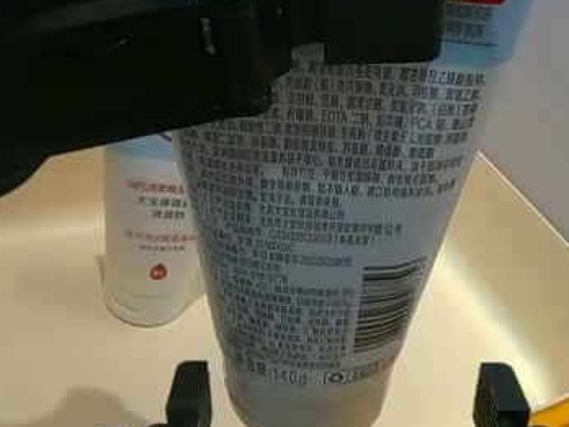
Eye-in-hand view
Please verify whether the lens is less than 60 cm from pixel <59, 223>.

yes

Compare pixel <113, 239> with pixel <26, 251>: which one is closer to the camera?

pixel <113, 239>

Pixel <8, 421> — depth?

roughly 30.7 cm

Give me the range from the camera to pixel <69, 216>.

roughly 39.8 cm

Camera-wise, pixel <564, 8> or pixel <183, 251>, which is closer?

pixel <183, 251>

